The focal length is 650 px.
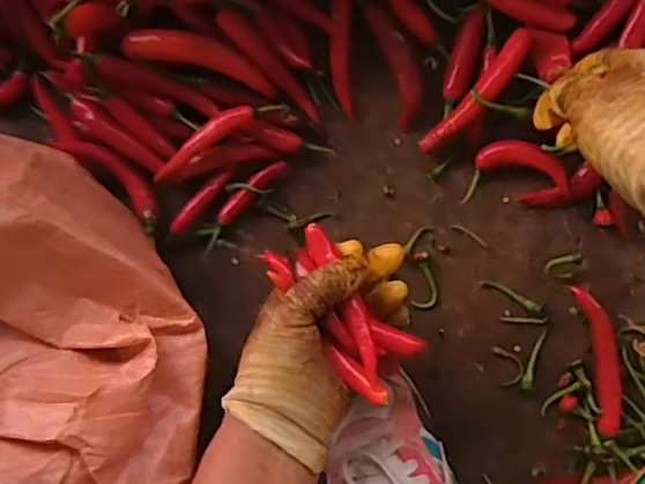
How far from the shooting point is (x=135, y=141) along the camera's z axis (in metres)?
0.49

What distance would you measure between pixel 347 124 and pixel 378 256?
0.13 metres

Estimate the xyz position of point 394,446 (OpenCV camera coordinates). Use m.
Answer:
(0.048, 0.136, 0.433)

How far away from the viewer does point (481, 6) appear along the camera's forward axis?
18.38 inches

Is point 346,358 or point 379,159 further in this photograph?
point 379,159

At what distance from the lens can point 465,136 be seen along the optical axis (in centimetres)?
47.7

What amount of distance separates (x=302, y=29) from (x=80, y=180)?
19.5 cm

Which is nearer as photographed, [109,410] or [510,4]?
[109,410]

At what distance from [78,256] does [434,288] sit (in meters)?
0.25

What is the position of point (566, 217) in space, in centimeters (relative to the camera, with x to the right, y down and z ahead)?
(18.0, -1.8, 47.9)

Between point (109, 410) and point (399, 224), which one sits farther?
point (399, 224)

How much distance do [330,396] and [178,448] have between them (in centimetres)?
9.9

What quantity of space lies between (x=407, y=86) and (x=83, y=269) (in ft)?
0.85

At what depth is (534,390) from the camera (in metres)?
0.49

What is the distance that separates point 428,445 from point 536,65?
0.28 m

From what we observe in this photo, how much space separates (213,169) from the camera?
499mm

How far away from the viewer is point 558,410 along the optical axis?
481 millimetres

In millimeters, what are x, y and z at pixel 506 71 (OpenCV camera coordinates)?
(128, -118, 451)

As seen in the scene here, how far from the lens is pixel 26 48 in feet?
1.67

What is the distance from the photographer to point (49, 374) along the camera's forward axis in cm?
38.7

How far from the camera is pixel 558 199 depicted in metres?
0.47
